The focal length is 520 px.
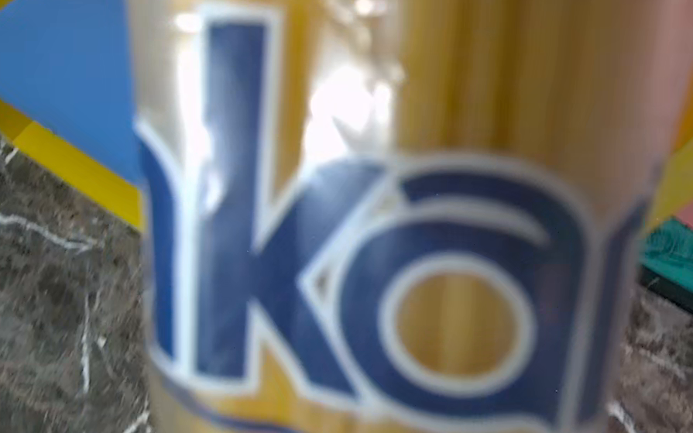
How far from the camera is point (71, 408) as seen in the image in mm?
482

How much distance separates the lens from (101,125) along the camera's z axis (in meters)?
0.437

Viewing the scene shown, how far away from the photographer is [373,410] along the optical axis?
0.185ft

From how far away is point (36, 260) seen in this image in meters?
0.531

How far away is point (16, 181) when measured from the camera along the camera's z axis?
0.564 metres

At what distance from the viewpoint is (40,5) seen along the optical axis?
1.582 ft

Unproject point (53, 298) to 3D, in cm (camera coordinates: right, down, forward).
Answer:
(-28.7, 7.3, 51.8)

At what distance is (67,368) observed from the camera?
19.48 inches

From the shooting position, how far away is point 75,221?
0.552 metres

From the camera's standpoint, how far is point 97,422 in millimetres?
479
